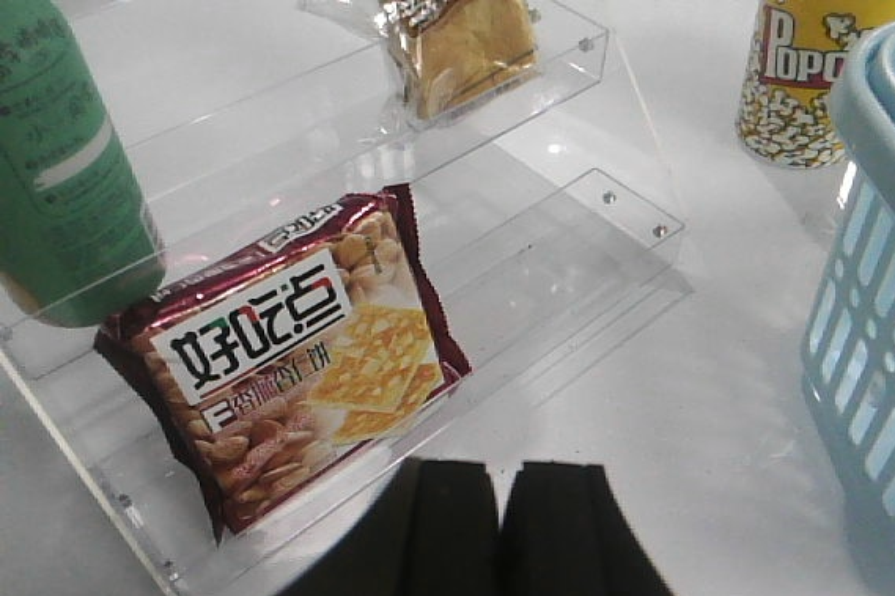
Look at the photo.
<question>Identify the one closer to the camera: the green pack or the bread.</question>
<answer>the green pack</answer>
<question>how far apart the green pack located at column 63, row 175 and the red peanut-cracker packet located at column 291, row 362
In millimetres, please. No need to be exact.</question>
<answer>110 millimetres</answer>
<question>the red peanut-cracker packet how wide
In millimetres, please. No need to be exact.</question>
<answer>136 millimetres</answer>
